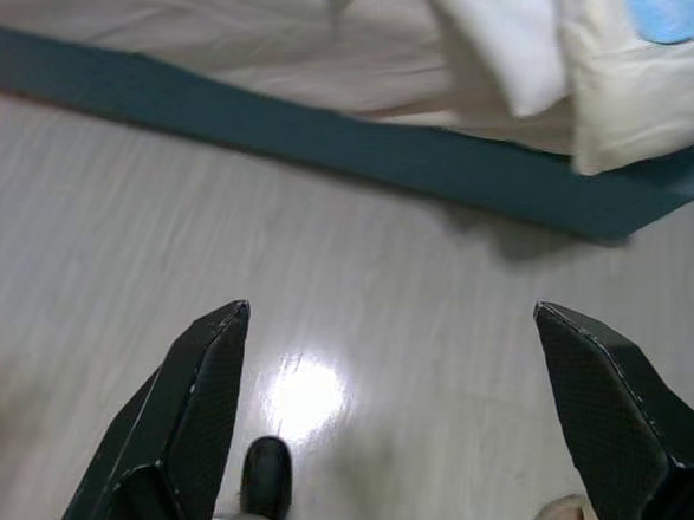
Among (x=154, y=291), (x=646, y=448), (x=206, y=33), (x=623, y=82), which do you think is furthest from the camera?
(x=154, y=291)

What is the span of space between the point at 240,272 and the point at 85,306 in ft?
0.79

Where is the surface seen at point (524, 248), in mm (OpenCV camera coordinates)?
(311, -20, 839)

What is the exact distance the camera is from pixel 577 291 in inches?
32.26

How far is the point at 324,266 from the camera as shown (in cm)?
80.1

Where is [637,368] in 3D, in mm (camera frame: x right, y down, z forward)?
(48, 18, 79)

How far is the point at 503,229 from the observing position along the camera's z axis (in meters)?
0.85

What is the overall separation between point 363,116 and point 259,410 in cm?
44.3

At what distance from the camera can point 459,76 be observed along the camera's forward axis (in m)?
0.51

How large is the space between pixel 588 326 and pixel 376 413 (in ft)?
2.19

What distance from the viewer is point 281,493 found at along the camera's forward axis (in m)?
0.64

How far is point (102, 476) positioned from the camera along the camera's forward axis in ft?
0.21

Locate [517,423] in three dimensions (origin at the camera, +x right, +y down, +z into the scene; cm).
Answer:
(26.0, 25.1, 73.5)

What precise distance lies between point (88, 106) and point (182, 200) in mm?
255

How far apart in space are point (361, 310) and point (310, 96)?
344mm

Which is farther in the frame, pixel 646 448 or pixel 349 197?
pixel 349 197

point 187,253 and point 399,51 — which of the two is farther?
point 187,253

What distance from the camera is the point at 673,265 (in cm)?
85.4

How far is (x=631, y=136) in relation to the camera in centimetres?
42.0

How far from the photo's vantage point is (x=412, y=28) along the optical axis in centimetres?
48.2

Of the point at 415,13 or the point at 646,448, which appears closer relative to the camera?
the point at 646,448

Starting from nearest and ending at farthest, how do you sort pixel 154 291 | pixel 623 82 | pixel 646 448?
pixel 646 448 < pixel 623 82 < pixel 154 291

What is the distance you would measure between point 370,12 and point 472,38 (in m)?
0.11
